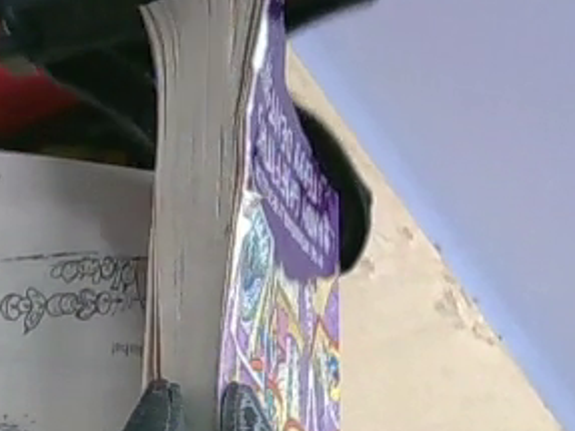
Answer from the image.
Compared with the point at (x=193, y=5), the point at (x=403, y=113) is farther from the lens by 576 mm.
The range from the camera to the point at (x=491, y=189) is 730 mm.
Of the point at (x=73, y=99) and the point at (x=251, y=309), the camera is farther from the point at (x=73, y=99).
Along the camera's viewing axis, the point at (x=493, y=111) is 713 mm out.
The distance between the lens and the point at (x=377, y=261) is 657 mm.
